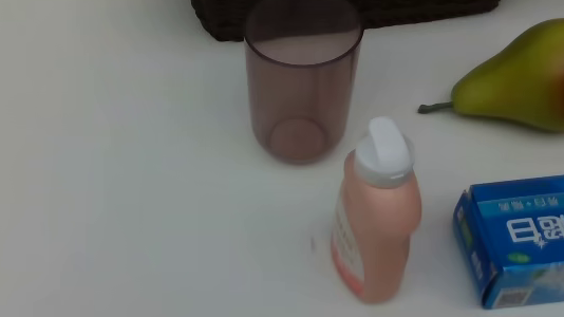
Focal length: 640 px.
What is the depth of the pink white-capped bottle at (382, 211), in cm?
27.1
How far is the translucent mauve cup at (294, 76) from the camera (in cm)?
30.5
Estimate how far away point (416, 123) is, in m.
0.373
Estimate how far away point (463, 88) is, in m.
0.361
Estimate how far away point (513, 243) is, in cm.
28.4
